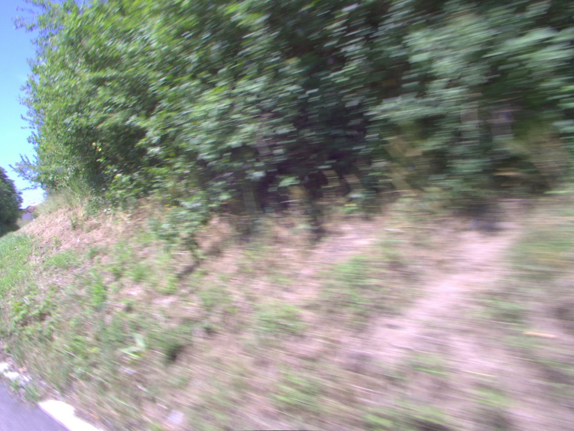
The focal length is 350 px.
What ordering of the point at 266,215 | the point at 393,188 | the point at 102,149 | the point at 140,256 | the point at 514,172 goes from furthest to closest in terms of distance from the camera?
the point at 102,149 → the point at 140,256 → the point at 266,215 → the point at 393,188 → the point at 514,172

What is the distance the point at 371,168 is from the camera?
11.7 feet

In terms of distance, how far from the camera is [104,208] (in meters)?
7.26

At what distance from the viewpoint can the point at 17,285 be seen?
572 cm

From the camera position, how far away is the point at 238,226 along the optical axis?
13.5ft

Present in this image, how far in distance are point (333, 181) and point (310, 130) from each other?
2.42 ft

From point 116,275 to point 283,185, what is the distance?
2300mm

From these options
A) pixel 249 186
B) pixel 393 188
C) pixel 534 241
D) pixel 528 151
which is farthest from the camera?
pixel 249 186

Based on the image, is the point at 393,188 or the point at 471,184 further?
the point at 393,188

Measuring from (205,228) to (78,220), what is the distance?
515 centimetres

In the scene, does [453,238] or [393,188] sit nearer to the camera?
[453,238]

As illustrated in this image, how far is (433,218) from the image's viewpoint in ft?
9.67

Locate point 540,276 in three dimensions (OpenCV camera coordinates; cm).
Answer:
(142, 33, 201)

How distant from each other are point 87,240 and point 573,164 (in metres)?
7.02

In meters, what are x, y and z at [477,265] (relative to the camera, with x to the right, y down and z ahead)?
(1.26, 0.32, 2.35)

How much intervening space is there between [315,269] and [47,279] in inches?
181

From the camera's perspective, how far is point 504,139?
2.96m

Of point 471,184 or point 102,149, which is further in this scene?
point 102,149

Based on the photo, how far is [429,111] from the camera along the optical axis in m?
2.47

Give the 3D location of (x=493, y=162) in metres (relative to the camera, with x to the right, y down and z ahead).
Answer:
(1.76, -0.44, 3.06)

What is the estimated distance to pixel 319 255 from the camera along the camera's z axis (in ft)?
10.4

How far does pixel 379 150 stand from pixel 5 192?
261 feet

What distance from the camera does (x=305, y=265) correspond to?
3072 millimetres
